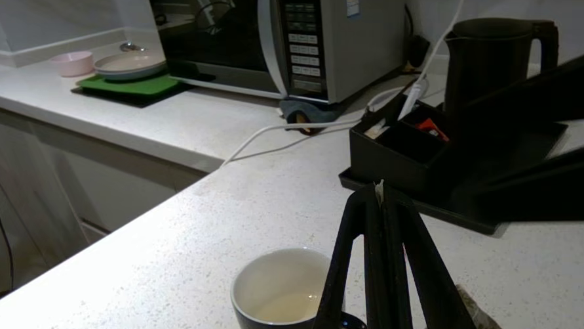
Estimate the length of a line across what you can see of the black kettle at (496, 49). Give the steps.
Physical size: about 17.3 cm
Edge pixels: (447, 73), (552, 22)
Size in the image = sqrt((552 - 447)^2 + (73 - 22)^2) = 117 px
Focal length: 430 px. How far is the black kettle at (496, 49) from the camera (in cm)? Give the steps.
Depth = focal length * physical size / size in the image = 430 * 17.3 / 117 = 63.6 cm
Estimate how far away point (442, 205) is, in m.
0.584
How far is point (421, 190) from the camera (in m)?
0.574
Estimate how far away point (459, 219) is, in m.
0.551
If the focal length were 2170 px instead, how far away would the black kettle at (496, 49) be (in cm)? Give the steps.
Depth = focal length * physical size / size in the image = 2170 * 17.3 / 117 = 320.9 cm
